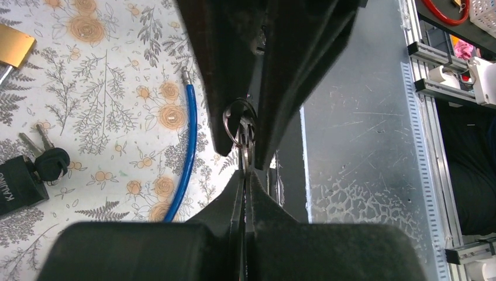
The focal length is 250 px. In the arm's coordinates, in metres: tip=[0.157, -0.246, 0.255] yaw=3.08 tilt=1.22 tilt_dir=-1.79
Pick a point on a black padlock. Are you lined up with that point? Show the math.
Black padlock: pixel (18, 188)
Where the gripper would land, going straight down: (182, 204)
Error right in the image ≈ -0.179 m
Error up in the image ≈ 0.007 m
Image right, in the arm's axes = (cos(yaw), sin(yaw)) = (cos(3.08), sin(3.08)) = (-0.998, 0.062)
Image up, in the arm's axes = (-sin(yaw), cos(yaw)) = (-0.062, -0.998)
Move = error right * image right + error up * image up = -0.179 * (-0.998, 0.062) + 0.007 * (-0.062, -0.998) = (0.178, -0.018) m
New position = tip + move = (0.157, -0.246) + (0.178, -0.018) = (0.335, -0.264) m
Distance to move = sqrt(0.178^2 + (-0.018)^2) = 0.179 m
Lined up (within 0.02 m)? 0.179 >= 0.02, so no
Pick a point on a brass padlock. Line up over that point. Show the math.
Brass padlock: pixel (13, 47)
Where the gripper would land, going straight down: (182, 204)
Error right in the image ≈ -0.221 m
Error up in the image ≈ 0.177 m
Image right, in the arm's axes = (cos(yaw), sin(yaw)) = (cos(3.08), sin(3.08)) = (-0.998, 0.062)
Image up, in the arm's axes = (-sin(yaw), cos(yaw)) = (-0.062, -0.998)
Move = error right * image right + error up * image up = -0.221 * (-0.998, 0.062) + 0.177 * (-0.062, -0.998) = (0.210, -0.190) m
New position = tip + move = (0.157, -0.246) + (0.210, -0.190) = (0.367, -0.436) m
Distance to move = sqrt(0.210^2 + (-0.190)^2) = 0.283 m
Already lined up (within 0.02 m)? 0.283 >= 0.02, so no
